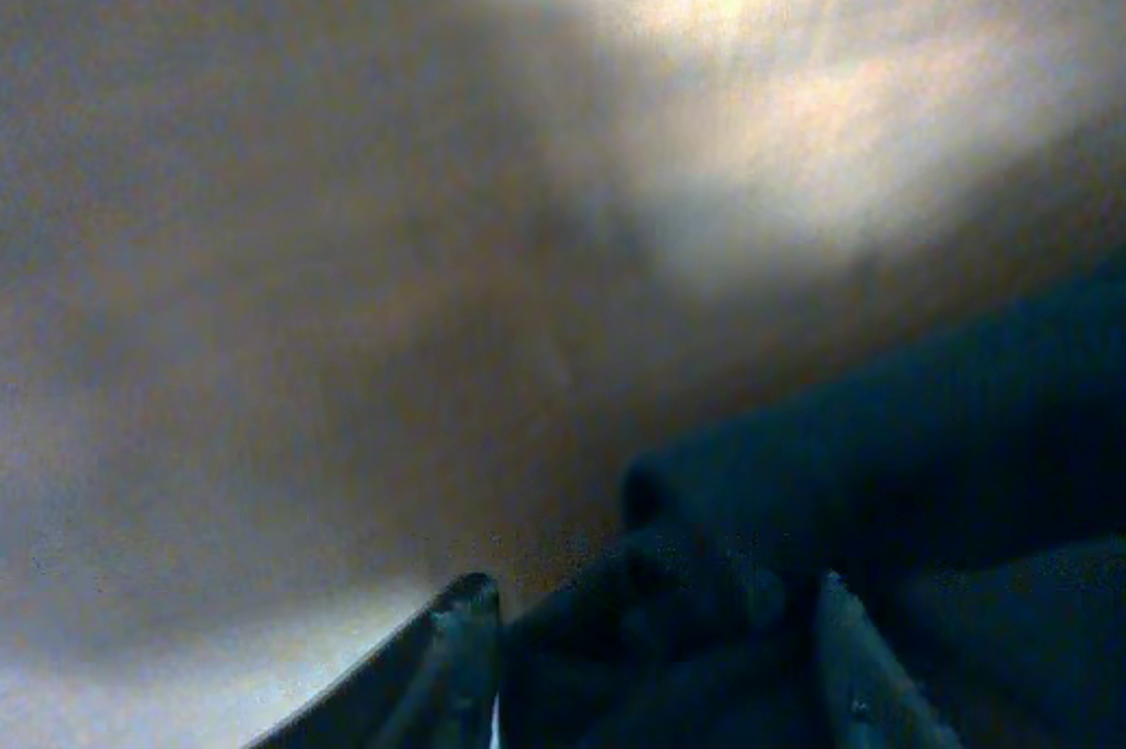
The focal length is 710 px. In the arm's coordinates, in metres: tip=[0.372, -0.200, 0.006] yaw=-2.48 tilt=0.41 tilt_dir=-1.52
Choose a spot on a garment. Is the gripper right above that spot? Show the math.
Garment: at (1035, 510)
Going straight down, the gripper lands at: (653, 608)
Offset right in the image ≈ 0.068 m
Offset up in the image ≈ 0.006 m
Image right, in the arm's axes = (cos(yaw), sin(yaw)) = (cos(-2.48), sin(-2.48)) = (-0.789, -0.614)
Image up, in the arm's axes = (-sin(yaw), cos(yaw)) = (0.614, -0.789)
Move = offset right * image right + offset up * image up = 0.068 * (-0.789, -0.614) + 0.006 * (0.614, -0.789) = (-0.050, -0.046) m
New position = tip + move = (0.372, -0.200) + (-0.050, -0.046) = (0.322, -0.246) m
Distance to move = sqrt((-0.050)^2 + (-0.046)^2) = 0.068 m
Lined up (within 0.02 m)? 0.068 >= 0.02, so no
